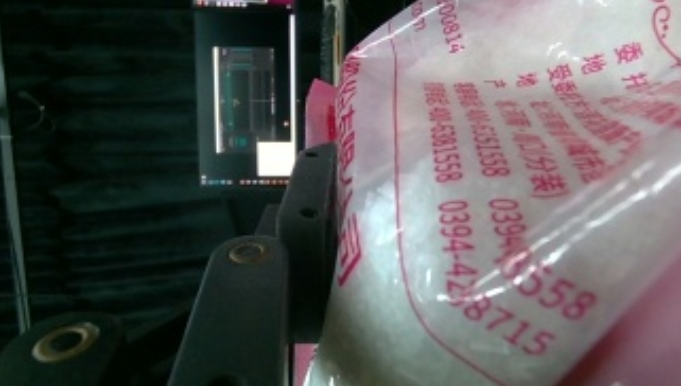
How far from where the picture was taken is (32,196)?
3061 millimetres

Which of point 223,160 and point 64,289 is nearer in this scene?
point 223,160

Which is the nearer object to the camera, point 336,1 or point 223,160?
point 336,1

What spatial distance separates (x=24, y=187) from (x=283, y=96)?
6.266 ft

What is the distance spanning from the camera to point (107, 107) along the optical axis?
294.5 centimetres

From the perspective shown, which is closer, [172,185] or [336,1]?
[336,1]

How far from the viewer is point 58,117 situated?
2953 mm

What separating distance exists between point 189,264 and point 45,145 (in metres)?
1.160

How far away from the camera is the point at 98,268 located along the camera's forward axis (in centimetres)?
317.8

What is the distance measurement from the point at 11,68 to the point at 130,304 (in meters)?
1.645

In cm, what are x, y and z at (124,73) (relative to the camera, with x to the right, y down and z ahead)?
(-132.7, -74.0, 289.6)

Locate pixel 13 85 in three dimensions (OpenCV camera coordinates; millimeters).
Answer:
(-1982, -654, 2898)

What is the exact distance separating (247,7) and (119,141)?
4.296ft

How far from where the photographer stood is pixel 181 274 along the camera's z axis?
3.184 meters

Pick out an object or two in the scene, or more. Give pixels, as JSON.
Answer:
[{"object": "bag", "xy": [575, 191]}]

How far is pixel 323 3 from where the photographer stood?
7.550ft

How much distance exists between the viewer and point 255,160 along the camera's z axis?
241.8 centimetres

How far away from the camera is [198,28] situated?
2.312m
